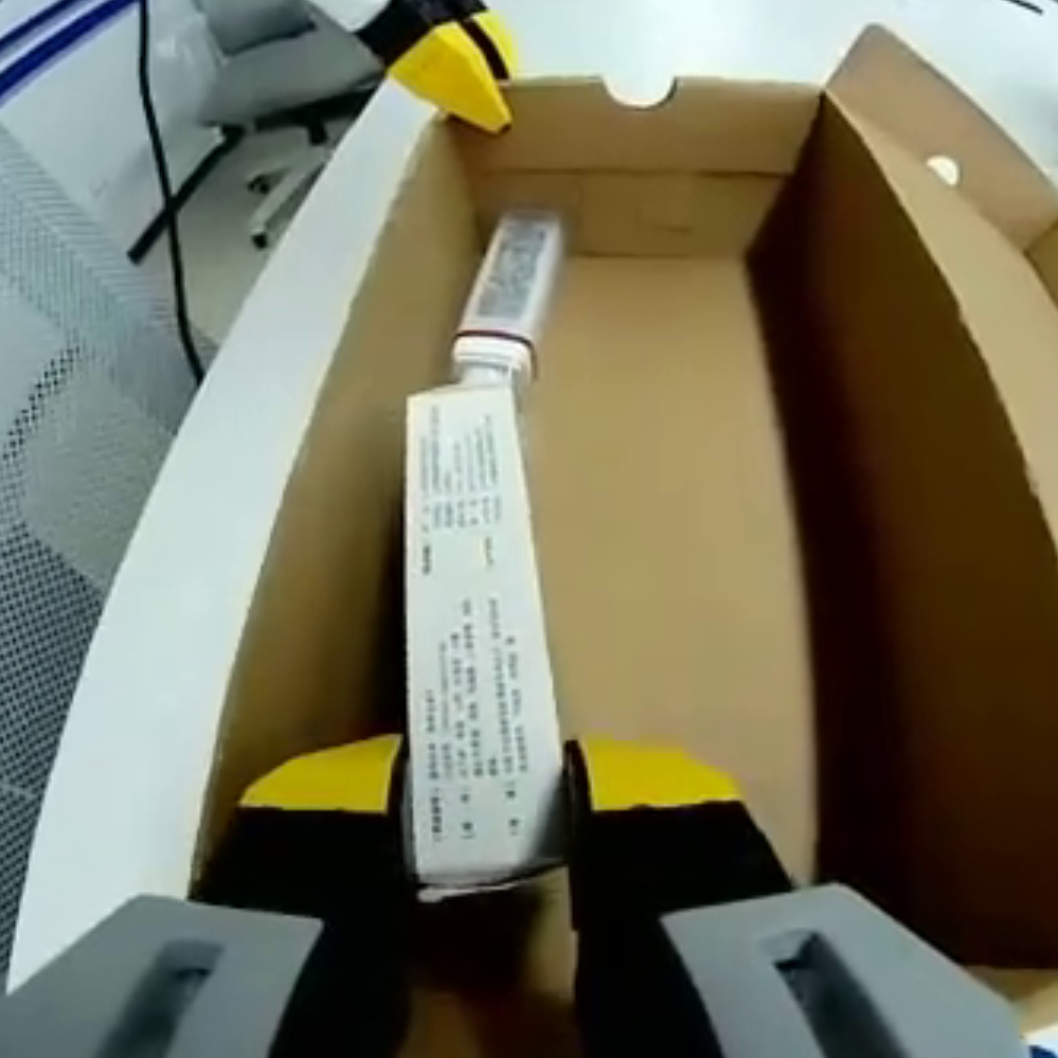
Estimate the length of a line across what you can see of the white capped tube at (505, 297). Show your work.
True size ~ 2.9 cm
Endpoints: (471, 288), (547, 310)
Apparent size = sqrt((547 - 471)**2 + (310 - 288)**2) = 79 px
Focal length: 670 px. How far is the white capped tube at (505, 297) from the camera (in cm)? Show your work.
Distance from the camera = focal length * true size / apparent size = 670 * 2.9 / 79 = 24.6 cm
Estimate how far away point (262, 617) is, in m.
0.11
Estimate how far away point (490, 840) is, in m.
0.10
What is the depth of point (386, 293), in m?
0.18
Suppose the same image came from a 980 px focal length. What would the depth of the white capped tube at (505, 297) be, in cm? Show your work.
Distance from the camera = focal length * true size / apparent size = 980 * 2.9 / 79 = 36.0 cm
